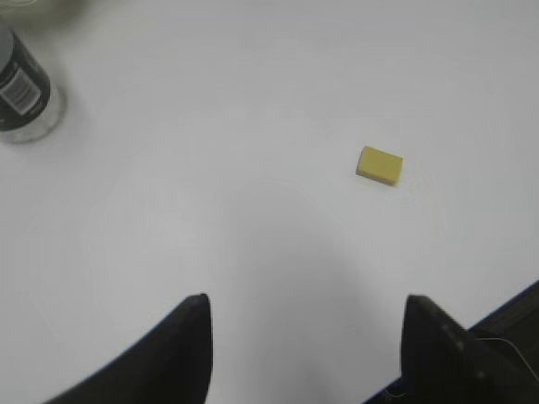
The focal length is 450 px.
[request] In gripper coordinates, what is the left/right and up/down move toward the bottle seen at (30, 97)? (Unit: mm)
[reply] Shift 182 mm left and 30 mm up.
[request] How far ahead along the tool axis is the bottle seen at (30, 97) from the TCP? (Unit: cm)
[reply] Estimated 21.2 cm.
